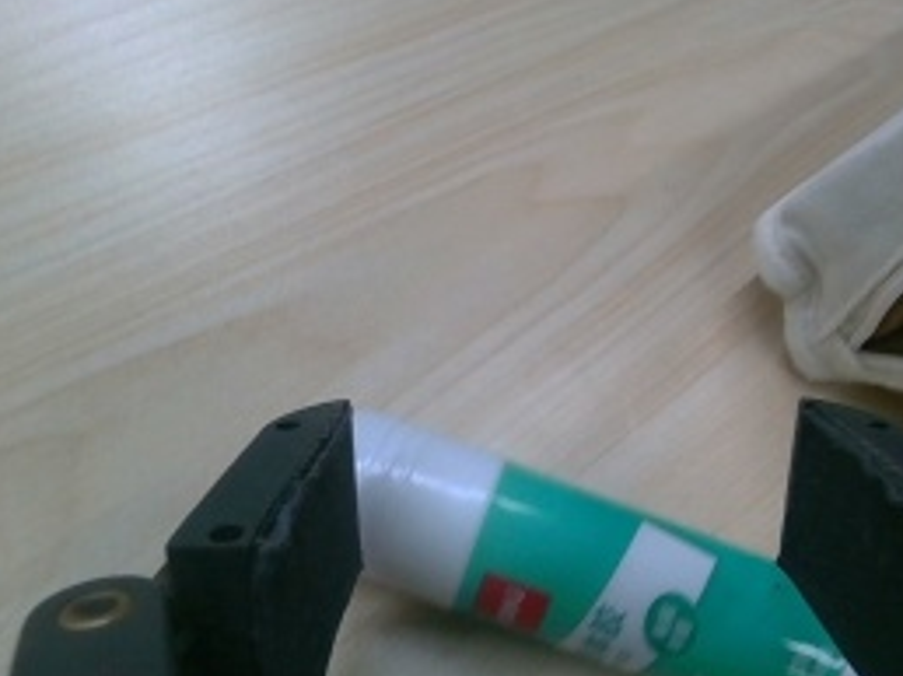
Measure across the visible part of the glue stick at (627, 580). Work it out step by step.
Physical size ~ 2.4 cm
Opposite edges: (599, 659), (650, 517)
Size in the image = sqrt((650 - 599)**2 + (659 - 517)**2) = 151 px
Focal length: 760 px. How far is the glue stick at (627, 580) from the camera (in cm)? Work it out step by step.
Distance from the camera = focal length * physical size / size in the image = 760 * 2.4 / 151 = 12.1 cm
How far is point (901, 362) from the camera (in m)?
0.139
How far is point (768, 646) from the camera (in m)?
0.116
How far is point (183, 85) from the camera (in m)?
0.195
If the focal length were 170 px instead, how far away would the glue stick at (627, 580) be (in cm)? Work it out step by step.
Distance from the camera = focal length * physical size / size in the image = 170 * 2.4 / 151 = 2.7 cm
